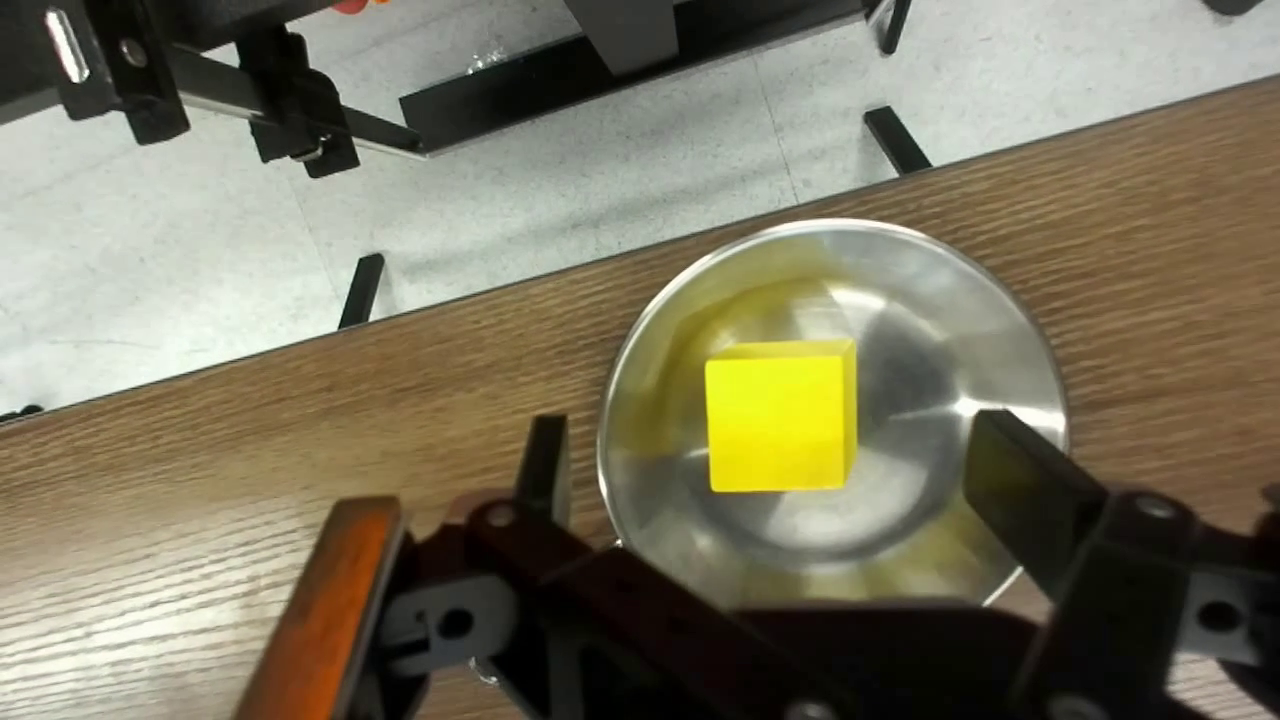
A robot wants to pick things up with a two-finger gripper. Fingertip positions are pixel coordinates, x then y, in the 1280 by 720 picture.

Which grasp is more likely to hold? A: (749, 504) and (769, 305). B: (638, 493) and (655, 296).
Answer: A

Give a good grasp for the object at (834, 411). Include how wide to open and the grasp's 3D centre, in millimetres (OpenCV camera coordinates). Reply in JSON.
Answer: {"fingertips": [[675, 408], [869, 405]], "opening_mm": 61, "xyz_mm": [42, 15, 234]}

